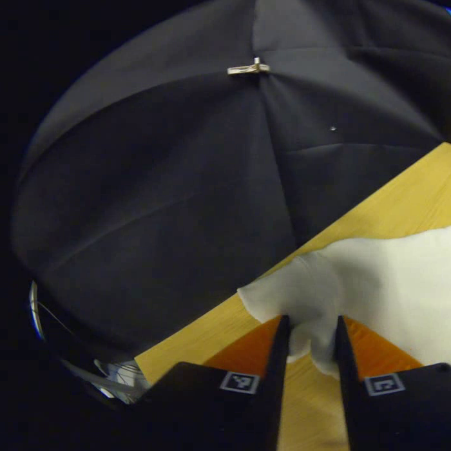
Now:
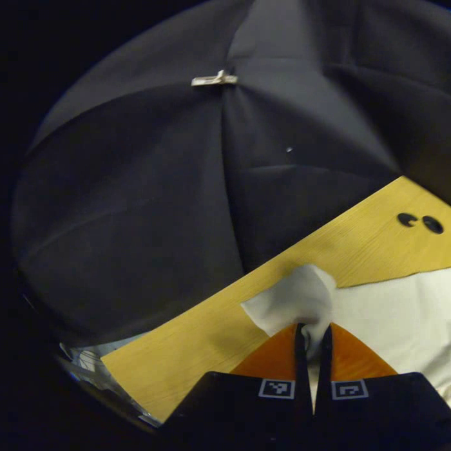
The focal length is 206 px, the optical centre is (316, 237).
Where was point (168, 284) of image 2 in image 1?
[220, 282]
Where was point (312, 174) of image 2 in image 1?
[360, 150]
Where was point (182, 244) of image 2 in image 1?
[234, 236]
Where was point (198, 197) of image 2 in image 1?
[248, 184]
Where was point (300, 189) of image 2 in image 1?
[351, 167]
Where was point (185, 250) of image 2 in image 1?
[238, 242]
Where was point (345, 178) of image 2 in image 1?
[393, 151]
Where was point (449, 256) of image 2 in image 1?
out of view
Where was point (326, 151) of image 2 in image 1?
[370, 127]
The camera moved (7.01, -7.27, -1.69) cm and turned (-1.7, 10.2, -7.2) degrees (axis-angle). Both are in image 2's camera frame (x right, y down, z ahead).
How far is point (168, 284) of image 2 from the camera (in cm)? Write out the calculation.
Same point in image 1: (220, 282)
Lens distortion: too large to triangulate
Depth ~ 50.3 cm
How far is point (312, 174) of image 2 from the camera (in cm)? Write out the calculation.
Same point in image 1: (360, 150)
Lens distortion: too large to triangulate
Depth ~ 50.1 cm
